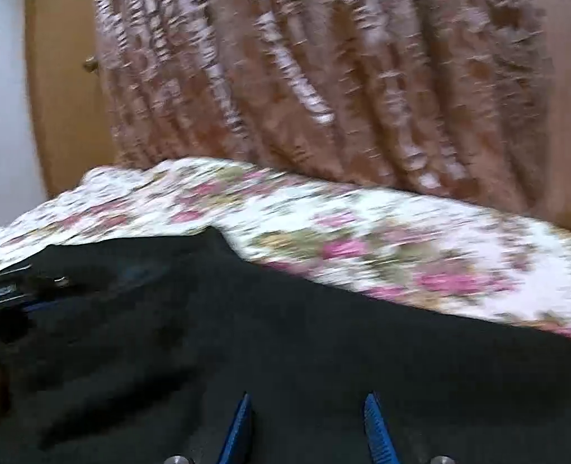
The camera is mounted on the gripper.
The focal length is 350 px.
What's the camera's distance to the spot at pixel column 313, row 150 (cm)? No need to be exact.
Roughly 60 cm.
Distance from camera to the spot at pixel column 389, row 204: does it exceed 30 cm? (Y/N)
Y.
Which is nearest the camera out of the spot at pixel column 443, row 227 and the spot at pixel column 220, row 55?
The spot at pixel column 443, row 227.
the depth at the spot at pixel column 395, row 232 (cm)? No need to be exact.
Roughly 36 cm.
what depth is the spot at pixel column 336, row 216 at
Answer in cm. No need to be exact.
Roughly 41 cm.
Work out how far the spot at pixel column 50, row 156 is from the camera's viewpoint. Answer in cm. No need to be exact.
Roughly 143 cm.
